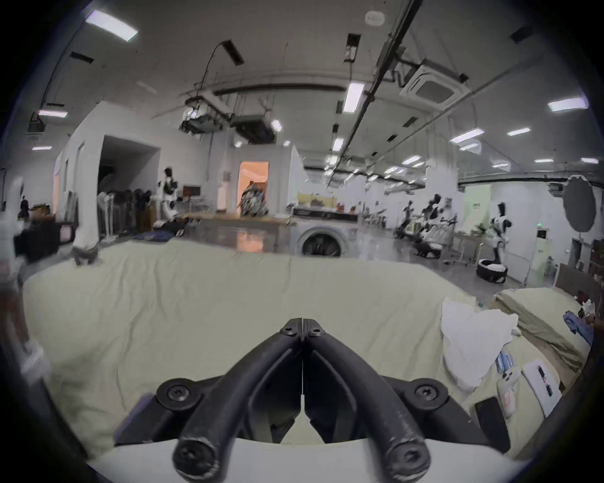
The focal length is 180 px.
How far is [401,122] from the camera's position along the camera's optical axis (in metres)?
5.959

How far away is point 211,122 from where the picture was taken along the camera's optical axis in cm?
438.1

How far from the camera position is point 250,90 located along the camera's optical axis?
3.191 meters

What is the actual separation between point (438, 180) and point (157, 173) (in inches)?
352.40

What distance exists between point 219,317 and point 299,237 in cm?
118.5

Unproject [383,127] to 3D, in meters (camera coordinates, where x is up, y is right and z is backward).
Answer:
(5.325, 3.792, -6.697)

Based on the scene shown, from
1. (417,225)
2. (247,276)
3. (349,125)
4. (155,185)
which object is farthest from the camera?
(349,125)

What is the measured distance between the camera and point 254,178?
250.88 inches

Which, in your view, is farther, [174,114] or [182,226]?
[174,114]

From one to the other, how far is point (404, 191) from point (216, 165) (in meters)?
7.644

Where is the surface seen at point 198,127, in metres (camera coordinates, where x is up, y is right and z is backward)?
(3.800, -3.432, -4.522)

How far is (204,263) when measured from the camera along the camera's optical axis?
0.746 metres

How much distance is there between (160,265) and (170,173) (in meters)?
3.622

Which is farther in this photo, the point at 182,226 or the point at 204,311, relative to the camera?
the point at 182,226

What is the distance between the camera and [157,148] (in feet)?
11.258

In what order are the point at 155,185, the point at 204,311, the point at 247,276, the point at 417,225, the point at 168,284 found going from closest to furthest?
1. the point at 204,311
2. the point at 168,284
3. the point at 247,276
4. the point at 155,185
5. the point at 417,225

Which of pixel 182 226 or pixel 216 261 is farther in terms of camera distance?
pixel 182 226

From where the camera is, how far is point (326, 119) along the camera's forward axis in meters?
6.893

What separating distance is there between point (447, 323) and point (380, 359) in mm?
282

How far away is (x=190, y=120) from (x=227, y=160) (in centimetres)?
206.8

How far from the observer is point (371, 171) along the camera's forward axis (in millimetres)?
7213

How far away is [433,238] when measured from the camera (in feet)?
12.205

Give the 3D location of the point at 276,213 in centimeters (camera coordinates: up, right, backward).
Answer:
(104.5, -92.8, -644.6)
